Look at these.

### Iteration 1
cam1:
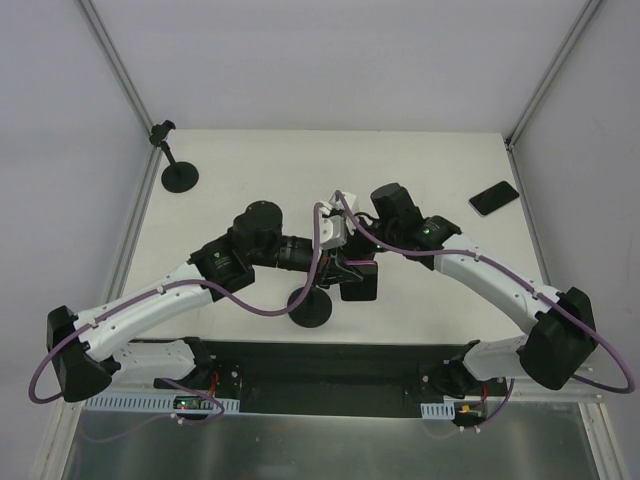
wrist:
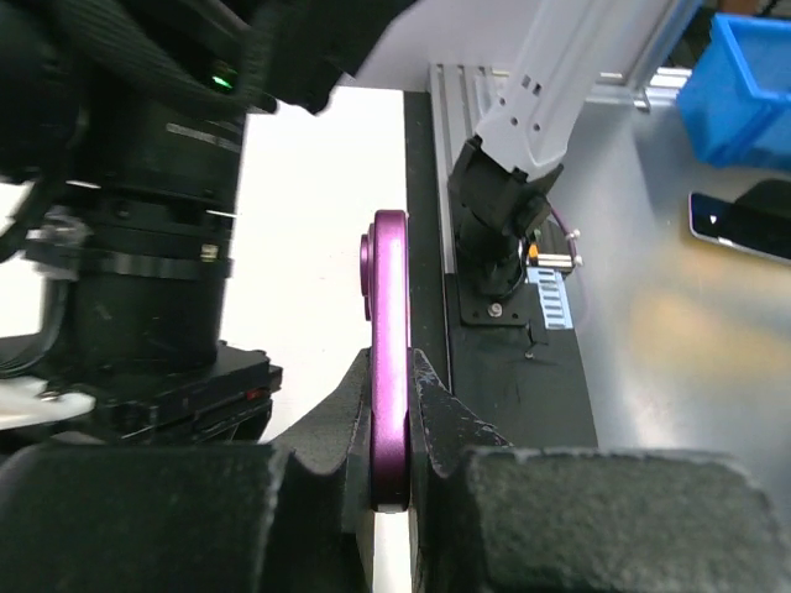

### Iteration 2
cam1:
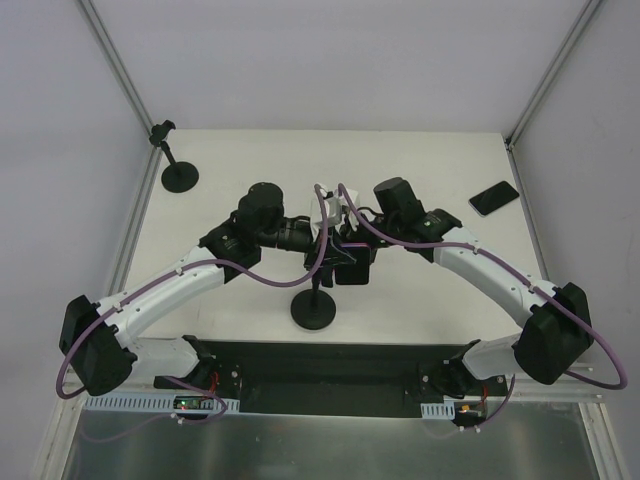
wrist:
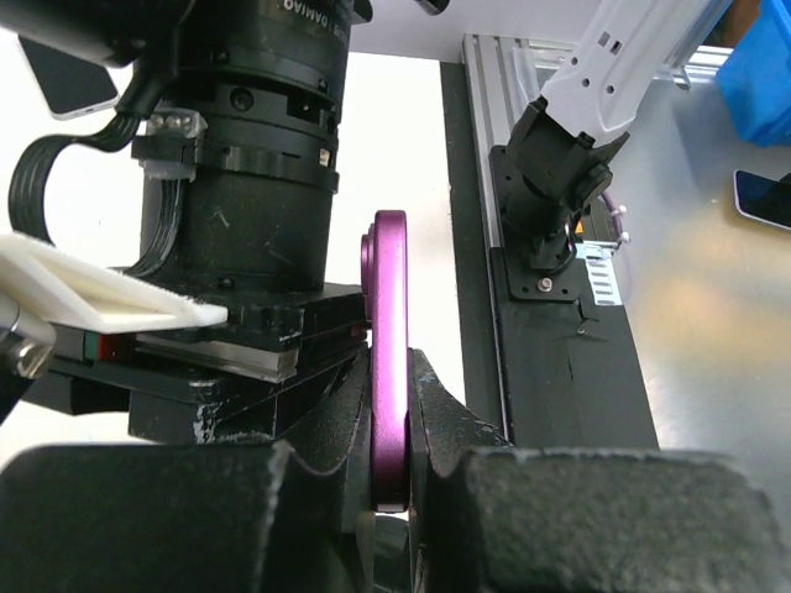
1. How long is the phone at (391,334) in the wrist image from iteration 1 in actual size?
approx. 7.0 cm
